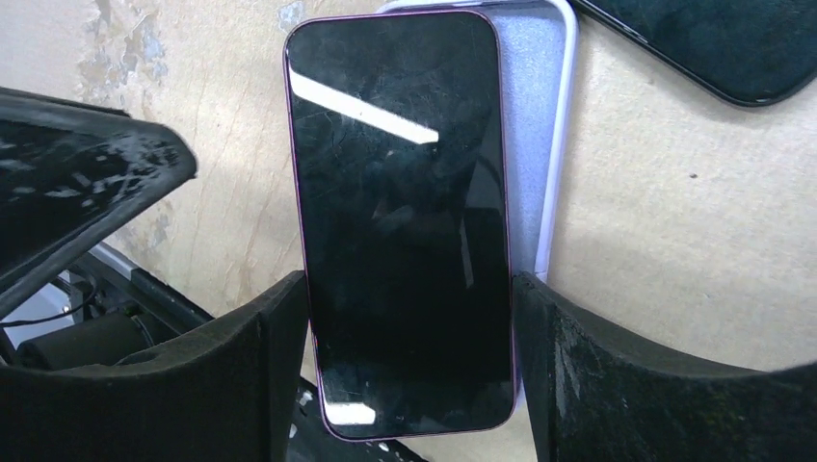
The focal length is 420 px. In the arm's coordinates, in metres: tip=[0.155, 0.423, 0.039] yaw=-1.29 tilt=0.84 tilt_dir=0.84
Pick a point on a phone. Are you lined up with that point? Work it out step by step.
Phone: pixel (400, 222)
Going straight down, the gripper lands at: (411, 280)
Gap right in the picture ≈ -0.001 m
Gap up in the picture ≈ 0.021 m
Picture right, in the arm's axes = (cos(yaw), sin(yaw)) = (cos(-1.29), sin(-1.29)) = (0.277, -0.961)
Picture up, in the arm's axes = (-sin(yaw), cos(yaw)) = (0.961, 0.277)
Move = gap right * picture right + gap up * picture up = -0.001 * (0.277, -0.961) + 0.021 * (0.961, 0.277) = (0.020, 0.007) m
Goal = tip + move = (0.155, 0.423) + (0.020, 0.007) = (0.175, 0.430) m
Distance to move = sqrt(0.020^2 + 0.007^2) = 0.021 m
Lined up (within 0.02 m)? 0.021 >= 0.02, so no
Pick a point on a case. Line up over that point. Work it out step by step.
Case: pixel (542, 116)
Going straight down, the gripper lands at: (411, 280)
Gap right in the picture ≈ 0.036 m
Gap up in the picture ≈ 0.056 m
Picture right, in the arm's axes = (cos(yaw), sin(yaw)) = (cos(-1.29), sin(-1.29)) = (0.277, -0.961)
Picture up, in the arm's axes = (-sin(yaw), cos(yaw)) = (0.961, 0.277)
Move = gap right * picture right + gap up * picture up = 0.036 * (0.277, -0.961) + 0.056 * (0.961, 0.277) = (0.064, -0.019) m
Goal = tip + move = (0.155, 0.423) + (0.064, -0.019) = (0.219, 0.404) m
Distance to move = sqrt(0.064^2 + (-0.019)^2) = 0.067 m
Lined up before the move (within 0.02 m)? 0.067 >= 0.02, so no
